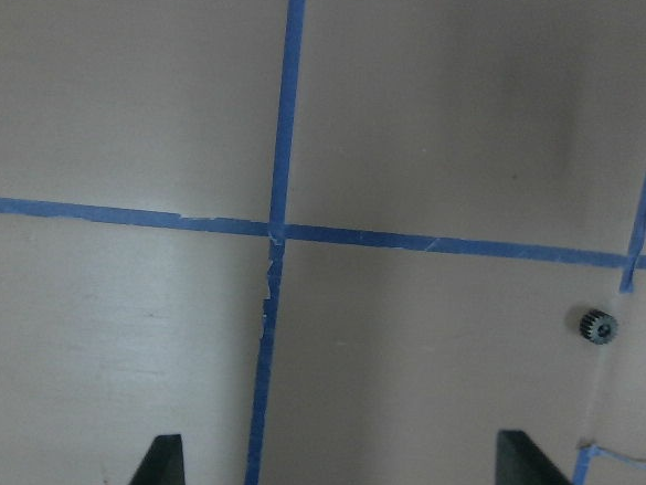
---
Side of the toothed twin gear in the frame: right.
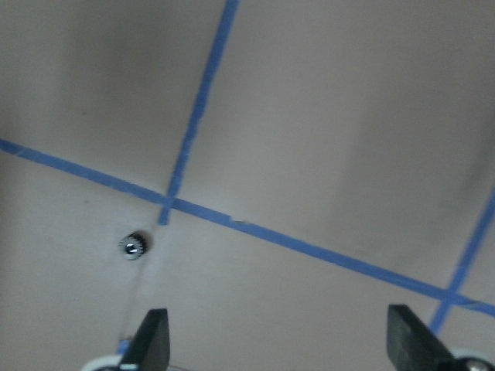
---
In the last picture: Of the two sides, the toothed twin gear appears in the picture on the left.
